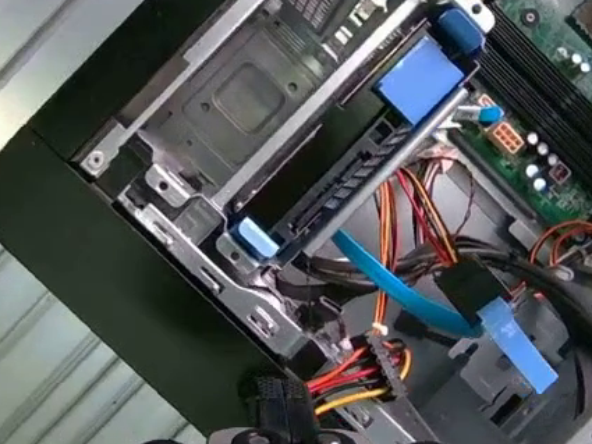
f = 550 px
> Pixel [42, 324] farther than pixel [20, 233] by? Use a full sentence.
Depth-wise, pixel [42, 324] exceeds pixel [20, 233] by 6.9 inches.
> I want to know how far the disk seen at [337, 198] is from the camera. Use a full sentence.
The disk seen at [337, 198] is at a depth of 8.3 inches.
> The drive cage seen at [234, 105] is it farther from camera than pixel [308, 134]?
Yes
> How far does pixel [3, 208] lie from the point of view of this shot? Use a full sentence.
From where the picture was taken, pixel [3, 208] is about 6.9 inches away.
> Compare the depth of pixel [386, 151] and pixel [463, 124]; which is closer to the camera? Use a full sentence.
In the depth comparison of pixel [386, 151] and pixel [463, 124], the closer one is pixel [386, 151].
